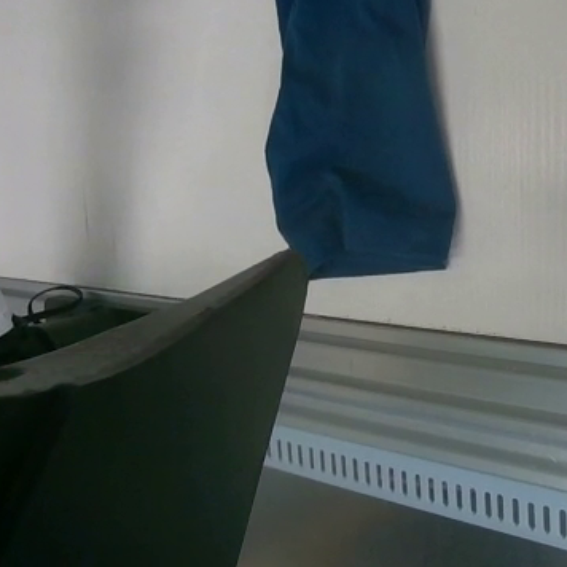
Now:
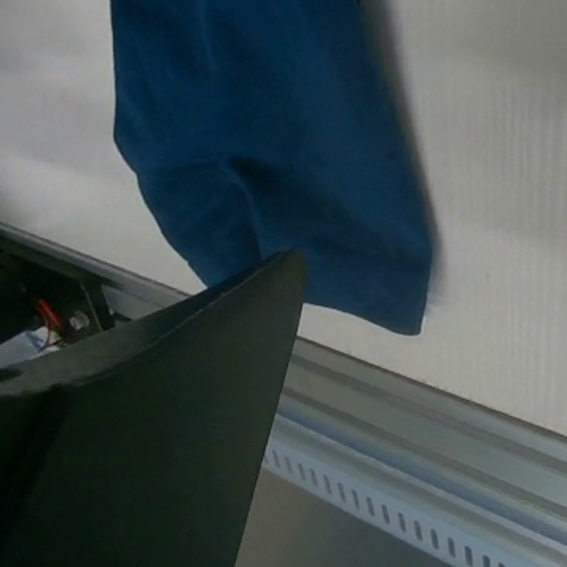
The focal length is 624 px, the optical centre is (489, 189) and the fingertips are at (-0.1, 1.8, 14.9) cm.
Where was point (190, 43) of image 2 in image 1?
[325, 90]
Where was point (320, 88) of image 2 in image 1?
[399, 110]
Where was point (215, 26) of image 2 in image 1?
[343, 78]
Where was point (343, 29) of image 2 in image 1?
[416, 74]
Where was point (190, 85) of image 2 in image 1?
[322, 110]
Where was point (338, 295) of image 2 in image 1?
[394, 242]
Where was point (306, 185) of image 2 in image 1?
[379, 178]
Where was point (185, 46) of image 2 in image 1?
[322, 92]
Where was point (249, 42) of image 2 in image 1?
[362, 86]
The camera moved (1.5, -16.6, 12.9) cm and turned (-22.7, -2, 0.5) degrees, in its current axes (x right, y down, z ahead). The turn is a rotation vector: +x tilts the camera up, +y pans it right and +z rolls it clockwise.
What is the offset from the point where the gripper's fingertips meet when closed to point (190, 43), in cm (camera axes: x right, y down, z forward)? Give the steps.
Same point in image 1: (325, 90)
Lens distortion: small
With the camera's turn undone = (325, 90) rotated by (22.7, 2, -0.5) degrees = (322, -192)
Shift in y = -192 - 43 = -235 px
Pixels from centre = -192 - 189 = -381 px
Depth = (focal length * move down - pixels from centre * move ahead) / shift = (624 * (-16.6) - (-381) * 12.9) / (-235) = (-10358.4 - (-4914.9)) / (-235) = -5443.5 / (-235) = 23.2 cm
Right of the camera = (x - centre x) * depth / focal length = (190 - 489) * 23.2 / 624 = -11.1 cm
Down from the camera = (y - centre y) * depth / focal length = (43 - 189) * 23.2 / 624 = -5.4 cm
From the fingertips = (right, down, depth) - fingertips = (-11.1, -5.4, 23.2) - (-0.1, 1.8, 14.9) = (-11.0, -7.2, 8.3) cm
Is that point where the fingertips would close? no
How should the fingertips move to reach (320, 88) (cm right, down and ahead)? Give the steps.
Same point in image 1: (399, 110)
Lens distortion: small
With the camera's turn undone = (399, 110) rotated by (22.7, 2, -0.5) degrees = (408, -168)
Shift in y = -168 - 88 = -256 px
Pixels from centre = -168 - 189 = -357 px
Depth = (focal length * move down - pixels from centre * move ahead) / shift = (624 * (-16.6) - (-357) * 12.9) / (-256) = (-10358.4 - (-4605.3)) / (-256) = -5753.1 / (-256) = 22.5 cm
Right of the camera = (x - centre x) * depth / focal length = (320 - 489) * 22.5 / 624 = -6.1 cm
Down from the camera = (y - centre y) * depth / focal length = (88 - 189) * 22.5 / 624 = -3.6 cm
From the fingertips = (right, down, depth) - fingertips = (-6.1, -3.6, 22.5) - (-0.1, 1.8, 14.9) = (-6.0, -5.4, 7.6) cm
Is that point where the fingertips would close? no
